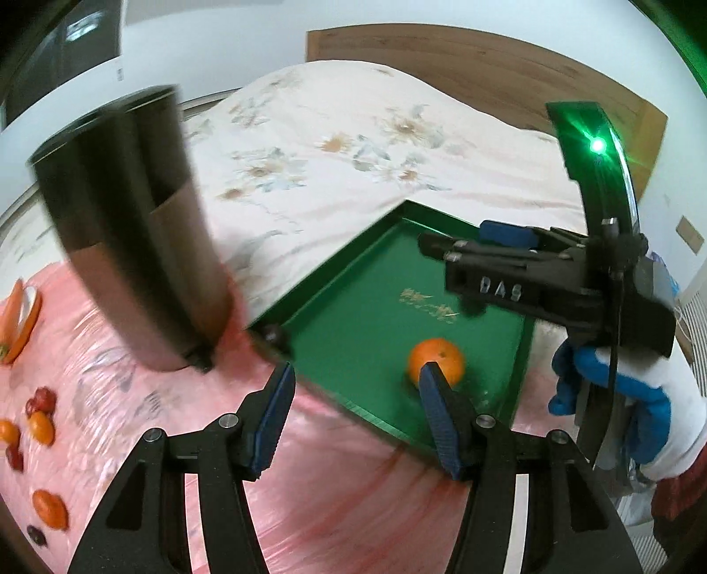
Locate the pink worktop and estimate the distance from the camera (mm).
(354,495), 146 millimeters
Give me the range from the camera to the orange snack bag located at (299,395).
I don't see the orange snack bag anywhere in the frame.
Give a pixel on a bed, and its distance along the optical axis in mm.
(354,146), 552 millimeters
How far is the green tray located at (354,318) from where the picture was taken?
267 millimeters.
